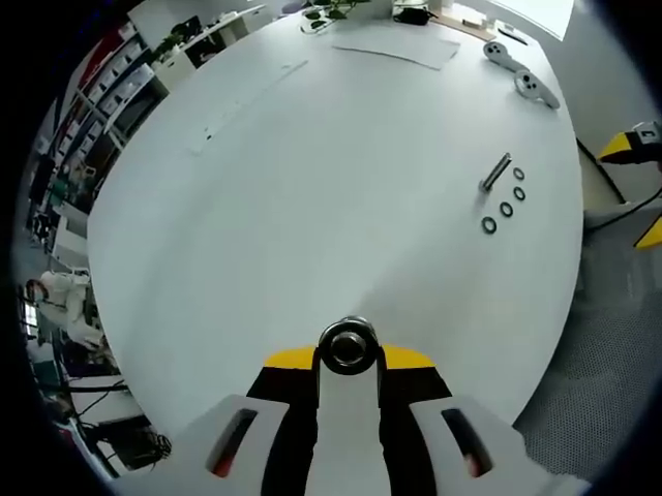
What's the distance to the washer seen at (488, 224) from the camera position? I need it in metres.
roughly 0.194 m
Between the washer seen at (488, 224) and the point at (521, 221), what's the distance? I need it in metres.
roughly 0.052 m
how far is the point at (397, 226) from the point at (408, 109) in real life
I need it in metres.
roughly 0.181 m
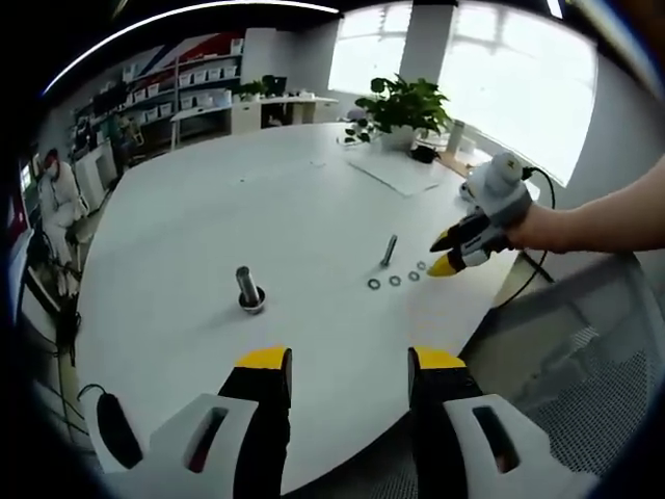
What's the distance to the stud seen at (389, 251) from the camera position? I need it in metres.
roughly 0.330 m
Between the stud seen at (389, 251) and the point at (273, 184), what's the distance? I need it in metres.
roughly 0.343 m
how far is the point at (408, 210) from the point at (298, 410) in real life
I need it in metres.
roughly 0.455 m
